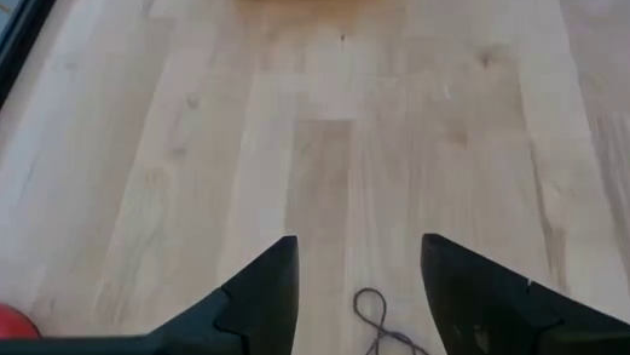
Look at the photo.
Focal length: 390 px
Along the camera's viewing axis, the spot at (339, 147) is 12.6 inches out.
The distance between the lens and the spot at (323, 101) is 13.4 inches.
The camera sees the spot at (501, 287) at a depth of 2.8 inches.
